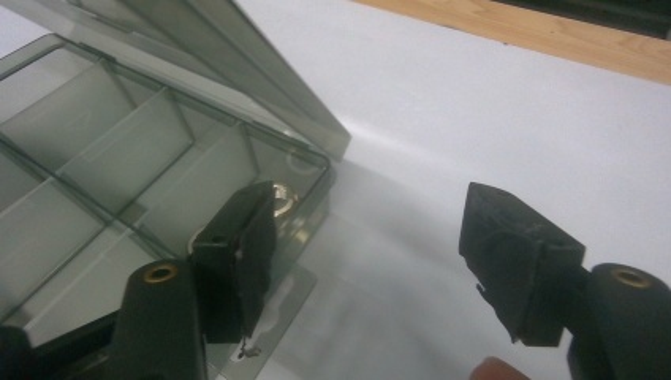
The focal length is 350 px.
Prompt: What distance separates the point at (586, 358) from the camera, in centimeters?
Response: From the viewpoint of this photo, the point at (586, 358) is 5.9 cm away.

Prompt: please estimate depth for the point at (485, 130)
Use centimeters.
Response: The point at (485, 130) sits 20.5 cm from the camera.

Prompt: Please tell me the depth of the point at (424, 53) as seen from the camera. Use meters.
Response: From the lens, the point at (424, 53) is about 0.250 m away.

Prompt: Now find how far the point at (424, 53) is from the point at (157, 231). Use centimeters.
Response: The distance of the point at (157, 231) from the point at (424, 53) is about 21.2 cm.

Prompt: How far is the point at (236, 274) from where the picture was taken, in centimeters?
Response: The point at (236, 274) has a depth from the camera of 7.0 cm.

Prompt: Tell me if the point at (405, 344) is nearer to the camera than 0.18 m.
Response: yes

